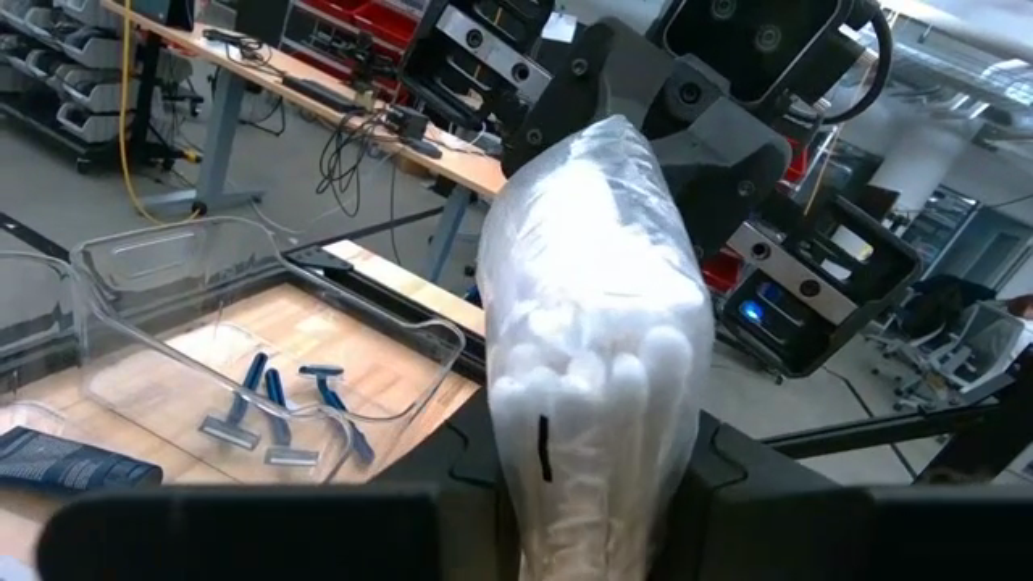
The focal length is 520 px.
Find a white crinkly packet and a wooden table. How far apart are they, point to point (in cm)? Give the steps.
White crinkly packet: at (596, 307), depth ~ 6.5 cm
Wooden table: at (36, 394), depth ~ 35.9 cm
Gap in the image plane ~ 35.2 cm
Depth gap = 35.9 - 6.5 = 29.4 cm
Straight-line distance = sqrt(gap in the image plane**2 + depth gap**2) = sqrt(35.2**2 + 29.4**2) = 45.9 cm
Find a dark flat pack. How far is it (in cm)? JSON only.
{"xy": [73, 457], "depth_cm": 30.5}
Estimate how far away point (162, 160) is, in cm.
266.7
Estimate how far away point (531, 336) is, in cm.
6.6
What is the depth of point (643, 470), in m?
0.063
